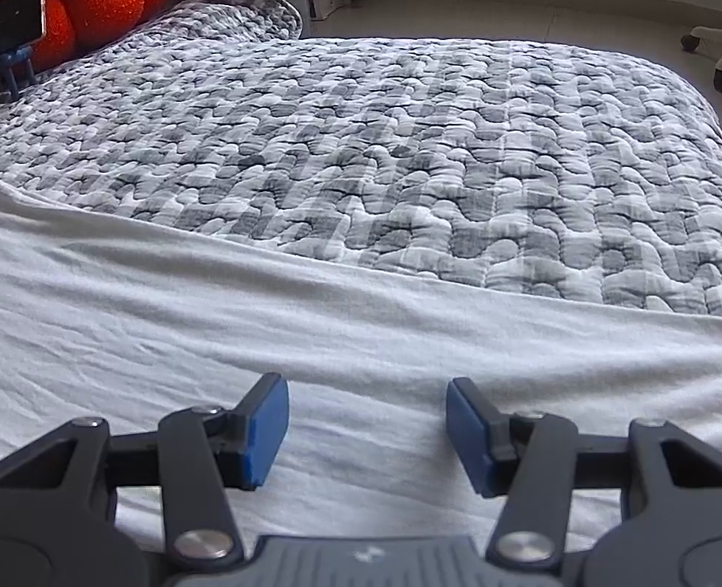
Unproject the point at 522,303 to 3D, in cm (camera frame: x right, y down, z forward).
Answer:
(6.1, 0.4, 20.1)

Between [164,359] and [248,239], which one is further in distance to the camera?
[248,239]

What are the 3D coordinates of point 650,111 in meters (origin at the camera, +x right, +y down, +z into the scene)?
(0.193, -0.117, 0.313)

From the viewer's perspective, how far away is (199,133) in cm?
34.7

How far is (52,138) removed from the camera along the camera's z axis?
37.3cm

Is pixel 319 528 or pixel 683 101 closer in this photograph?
pixel 319 528

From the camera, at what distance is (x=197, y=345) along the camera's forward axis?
7.88 inches

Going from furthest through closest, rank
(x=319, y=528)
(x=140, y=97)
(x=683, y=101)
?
1. (x=140, y=97)
2. (x=683, y=101)
3. (x=319, y=528)

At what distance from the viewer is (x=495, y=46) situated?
1.395 feet

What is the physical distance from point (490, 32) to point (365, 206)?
169.8 cm

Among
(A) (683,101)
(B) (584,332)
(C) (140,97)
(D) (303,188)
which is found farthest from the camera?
(C) (140,97)

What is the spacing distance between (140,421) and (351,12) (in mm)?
2154

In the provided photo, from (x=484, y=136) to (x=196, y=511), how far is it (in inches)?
10.89

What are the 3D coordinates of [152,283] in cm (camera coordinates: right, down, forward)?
(-9.1, -0.4, 22.9)

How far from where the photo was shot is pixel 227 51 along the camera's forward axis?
481mm

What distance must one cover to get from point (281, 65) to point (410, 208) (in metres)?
0.240

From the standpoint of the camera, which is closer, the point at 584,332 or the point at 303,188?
the point at 584,332

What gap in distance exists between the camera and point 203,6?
2.233ft

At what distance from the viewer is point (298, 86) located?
0.383m

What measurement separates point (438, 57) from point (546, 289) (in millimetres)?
265

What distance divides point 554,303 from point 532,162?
0.107m

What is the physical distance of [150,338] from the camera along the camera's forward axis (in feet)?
0.676

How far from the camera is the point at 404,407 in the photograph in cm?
17.2
